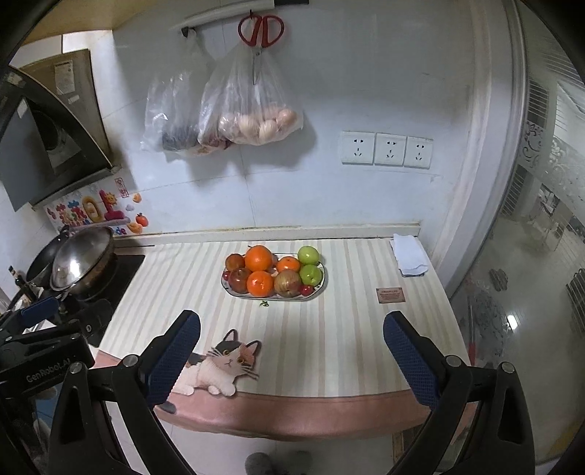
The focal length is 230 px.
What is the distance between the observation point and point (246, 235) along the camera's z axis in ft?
2.373

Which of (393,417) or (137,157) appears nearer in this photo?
(393,417)

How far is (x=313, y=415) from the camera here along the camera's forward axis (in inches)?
13.29

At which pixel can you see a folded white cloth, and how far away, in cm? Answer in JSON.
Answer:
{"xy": [409, 255], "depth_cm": 59.6}

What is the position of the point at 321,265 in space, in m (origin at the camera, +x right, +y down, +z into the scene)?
(0.079, 0.044, 0.595)

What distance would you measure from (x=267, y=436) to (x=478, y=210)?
73.7cm

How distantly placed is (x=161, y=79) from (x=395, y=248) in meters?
0.750

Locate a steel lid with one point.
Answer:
(82, 259)

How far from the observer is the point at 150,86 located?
1.034ft

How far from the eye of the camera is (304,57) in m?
0.370

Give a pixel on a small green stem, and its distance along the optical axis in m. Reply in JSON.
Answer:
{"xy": [263, 303], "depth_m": 0.549}

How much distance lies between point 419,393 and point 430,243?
79.8 cm

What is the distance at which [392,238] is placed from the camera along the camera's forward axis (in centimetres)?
69.5

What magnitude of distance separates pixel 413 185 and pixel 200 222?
2.234 ft

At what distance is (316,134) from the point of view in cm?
50.7

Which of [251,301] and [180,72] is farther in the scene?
[251,301]

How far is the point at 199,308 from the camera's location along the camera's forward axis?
1.788 feet

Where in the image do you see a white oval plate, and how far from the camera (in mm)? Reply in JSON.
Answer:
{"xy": [322, 288], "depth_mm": 571}

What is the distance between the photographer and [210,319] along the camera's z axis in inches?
20.52

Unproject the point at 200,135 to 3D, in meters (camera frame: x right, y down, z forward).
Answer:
(-0.186, -0.232, 0.398)
